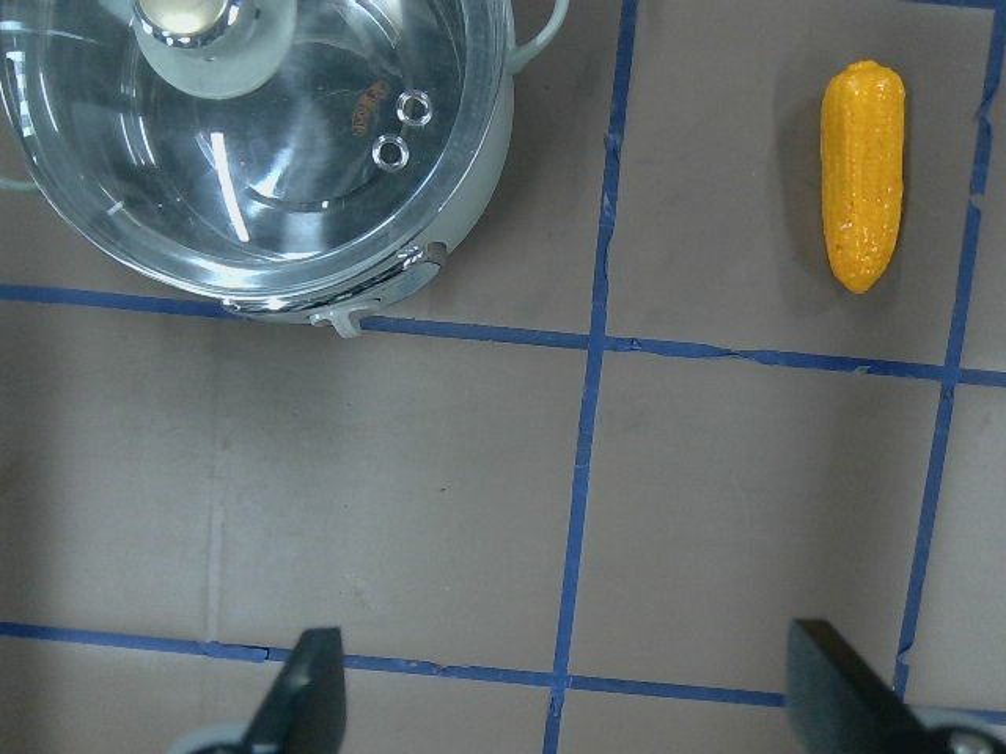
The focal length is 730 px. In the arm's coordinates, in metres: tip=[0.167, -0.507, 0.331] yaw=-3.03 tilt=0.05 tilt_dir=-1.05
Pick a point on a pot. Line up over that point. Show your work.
Pot: pixel (288, 161)
Where the gripper would land: (536, 439)
Error right in the picture ≈ -0.143 m
Error up in the picture ≈ 0.175 m
Picture right, in the arm's axes = (cos(yaw), sin(yaw)) = (cos(-3.03), sin(-3.03)) = (-0.994, -0.111)
Picture up, in the arm's axes = (-sin(yaw), cos(yaw)) = (0.111, -0.994)
Move = error right × picture right + error up × picture up = -0.143 × (-0.994, -0.111) + 0.175 × (0.111, -0.994) = (0.162, -0.158) m
Target = tip + move = (0.167, -0.507) + (0.162, -0.158) = (0.329, -0.665) m
Distance to move = √(0.162² + (-0.158)²) = 0.226 m
Lined up already (within 0.02 m)? 0.226 ≥ 0.02, so no
